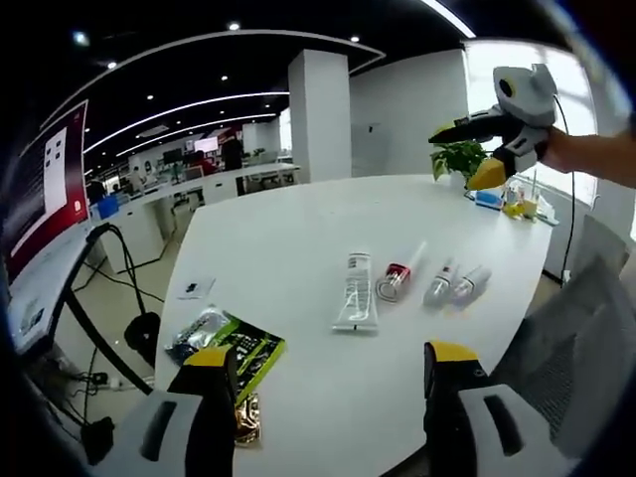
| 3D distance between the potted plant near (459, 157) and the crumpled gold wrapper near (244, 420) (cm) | 127.5 |
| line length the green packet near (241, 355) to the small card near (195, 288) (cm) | 19.9 |
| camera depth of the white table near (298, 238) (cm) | 50.6 |
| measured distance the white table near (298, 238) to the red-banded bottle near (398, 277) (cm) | 28.1 |
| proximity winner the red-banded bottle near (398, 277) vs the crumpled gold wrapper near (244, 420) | crumpled gold wrapper |
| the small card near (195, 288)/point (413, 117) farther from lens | point (413, 117) |
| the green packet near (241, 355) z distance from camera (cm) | 21.9 |
